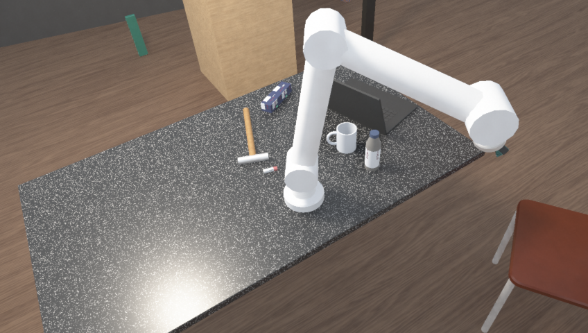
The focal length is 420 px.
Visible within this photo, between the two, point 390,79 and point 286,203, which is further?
point 286,203

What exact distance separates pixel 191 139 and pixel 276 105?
37.4 centimetres

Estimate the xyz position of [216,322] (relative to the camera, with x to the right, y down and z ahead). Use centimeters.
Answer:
(-36.6, 74.0, 196.5)

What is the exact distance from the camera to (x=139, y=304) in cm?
114.0

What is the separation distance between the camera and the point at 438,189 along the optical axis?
245.7 cm

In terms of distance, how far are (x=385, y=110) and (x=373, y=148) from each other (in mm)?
349

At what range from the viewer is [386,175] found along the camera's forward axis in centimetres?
142.1

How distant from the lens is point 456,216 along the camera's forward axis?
7.571 feet

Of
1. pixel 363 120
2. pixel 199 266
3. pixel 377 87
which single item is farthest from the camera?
pixel 377 87

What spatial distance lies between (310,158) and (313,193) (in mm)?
166

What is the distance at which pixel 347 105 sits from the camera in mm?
1573

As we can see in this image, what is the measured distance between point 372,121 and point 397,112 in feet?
0.539

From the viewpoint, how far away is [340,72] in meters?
1.899

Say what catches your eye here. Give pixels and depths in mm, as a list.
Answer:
- box (276, 97): 1725 mm
- bottle (372, 151): 1375 mm
- laptop (369, 105): 1461 mm
- hammer (251, 143): 1550 mm

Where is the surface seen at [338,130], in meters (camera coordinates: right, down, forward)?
(0.156, -0.126, 1.469)

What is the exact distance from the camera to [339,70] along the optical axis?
1912mm

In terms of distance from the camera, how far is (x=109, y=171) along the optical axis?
5.030ft

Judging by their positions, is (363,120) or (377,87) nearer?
(363,120)
